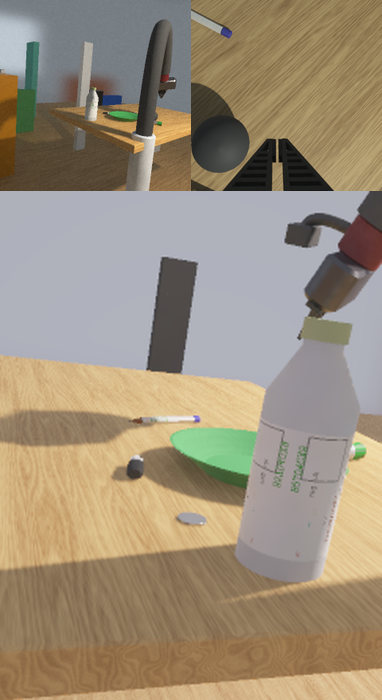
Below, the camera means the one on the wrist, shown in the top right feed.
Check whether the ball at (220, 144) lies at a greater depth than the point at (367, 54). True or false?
False.
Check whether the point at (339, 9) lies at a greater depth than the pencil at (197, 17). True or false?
True.
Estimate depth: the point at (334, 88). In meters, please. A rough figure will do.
0.27 m.
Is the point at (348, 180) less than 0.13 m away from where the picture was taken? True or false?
False.
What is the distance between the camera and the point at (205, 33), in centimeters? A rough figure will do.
23 cm.
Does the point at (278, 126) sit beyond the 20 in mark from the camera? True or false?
False.
